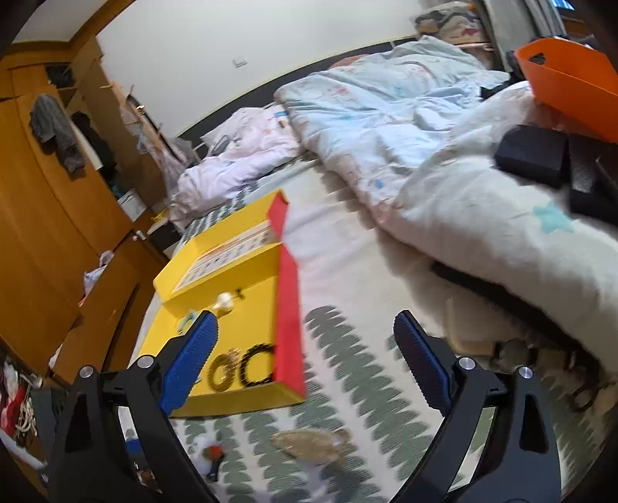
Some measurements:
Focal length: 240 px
Judging by eye, pixel (312, 74) is 104.9 cm from the camera.
Judging by eye, pixel (360, 79) is 93.7 cm from the camera.
Judging by eye, pixel (126, 273) is 107.3 cm from the camera.
Judging by eye, pixel (373, 80) is 91.9 cm from the camera.
Judging by eye, pixel (149, 140) is 114.7 cm from the camera.
Judging by eye, pixel (441, 369) is 6.3 cm from the camera.
